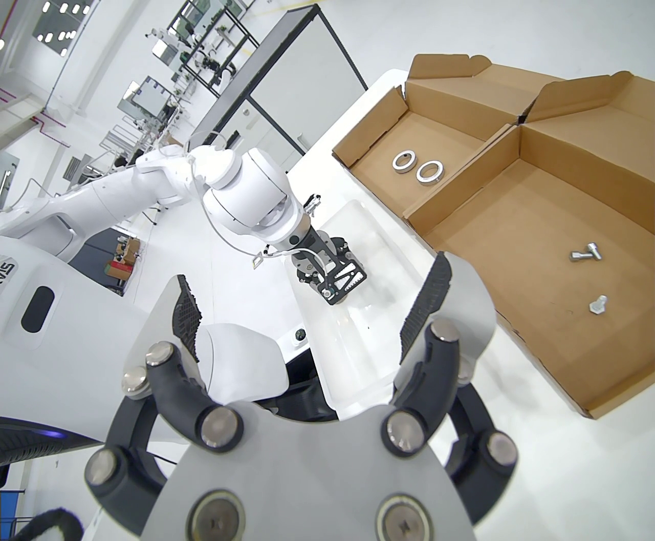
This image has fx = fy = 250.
Q: What depth would a depth sensor at the camera report for the spot at pixel (130,266) in m?
A: around 5.40 m
Q: Verify: the spot at pixel (310,85) has smaller depth from the camera than the spot at pixel (280,315). (yes/no)
A: yes
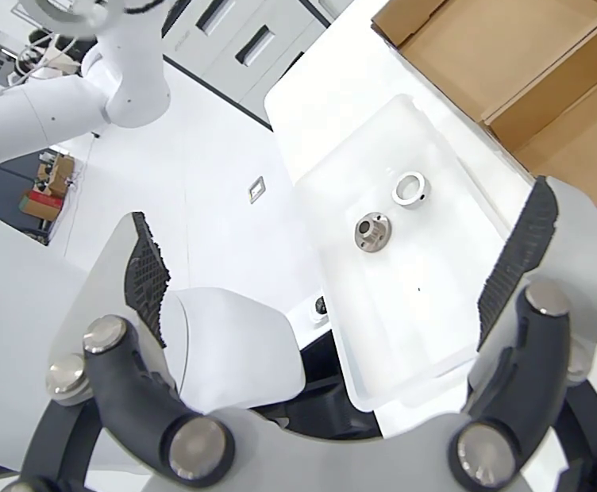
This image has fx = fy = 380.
Q: What depth would a depth sensor at the camera report for the spot at pixel (525,411) in m?
A: around 0.06 m
Q: Verify: the spot at pixel (592,287) has smaller depth from the camera than the spot at pixel (411,314). (yes/no)
A: yes
